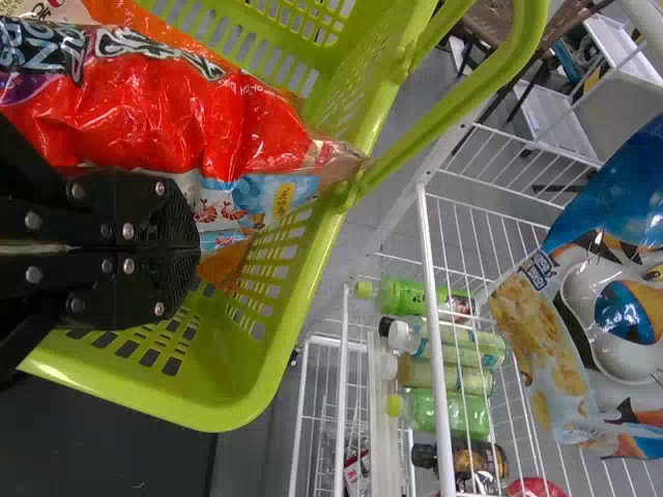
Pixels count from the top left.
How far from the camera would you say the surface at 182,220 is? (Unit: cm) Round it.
Approx. 16 centimeters.
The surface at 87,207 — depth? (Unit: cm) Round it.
Approx. 12 centimeters.
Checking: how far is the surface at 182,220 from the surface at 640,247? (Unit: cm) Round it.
Approx. 36 centimeters.
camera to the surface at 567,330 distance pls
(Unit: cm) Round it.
Approx. 36 centimeters.
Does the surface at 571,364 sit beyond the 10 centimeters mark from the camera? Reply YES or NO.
YES.
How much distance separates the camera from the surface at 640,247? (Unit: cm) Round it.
Approx. 34 centimeters.
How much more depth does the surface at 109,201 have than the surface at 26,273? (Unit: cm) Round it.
Approx. 3 centimeters.
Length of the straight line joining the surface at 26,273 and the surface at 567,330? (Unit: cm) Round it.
Approx. 39 centimeters.
